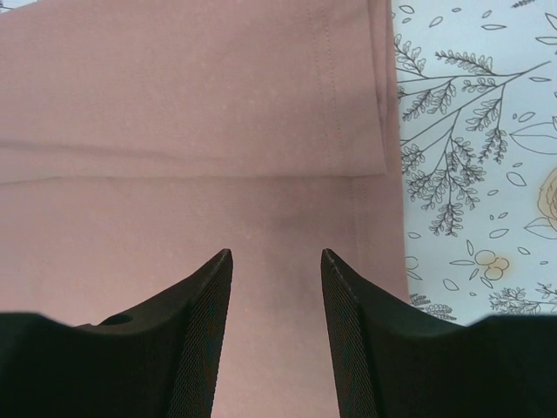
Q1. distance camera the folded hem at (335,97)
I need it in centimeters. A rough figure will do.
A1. The depth is 17 cm.

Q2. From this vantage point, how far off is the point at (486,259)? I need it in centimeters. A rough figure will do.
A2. The point at (486,259) sits about 17 cm away.

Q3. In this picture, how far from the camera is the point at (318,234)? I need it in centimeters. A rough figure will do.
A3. I'd estimate 20 cm.

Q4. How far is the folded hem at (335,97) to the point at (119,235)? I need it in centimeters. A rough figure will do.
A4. It's about 17 cm.

